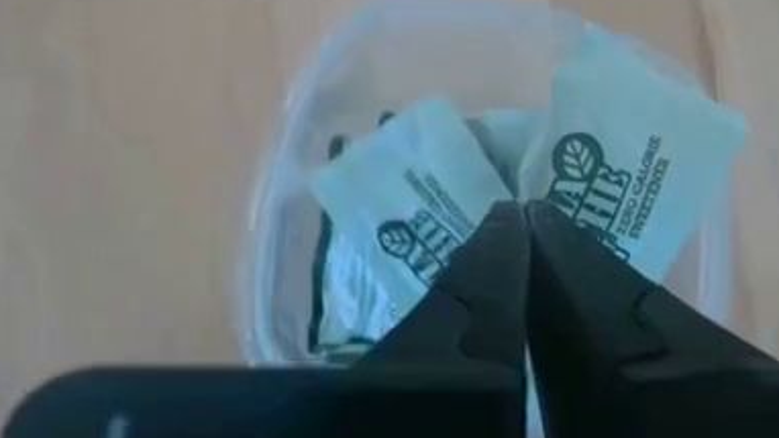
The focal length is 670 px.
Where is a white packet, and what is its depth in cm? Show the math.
Position in the image: (406, 190)
Opposite edges: (355, 246), (482, 151)
Apparent size = √((482 - 355)² + (246 - 151)²) = 159 px
True size ≈ 3.2 cm
Depth = focal length · true size / apparent size = 670 · 3.2 / 159 = 13.5 cm
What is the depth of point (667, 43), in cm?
20.5
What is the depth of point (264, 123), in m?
0.173
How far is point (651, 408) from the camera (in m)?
0.052
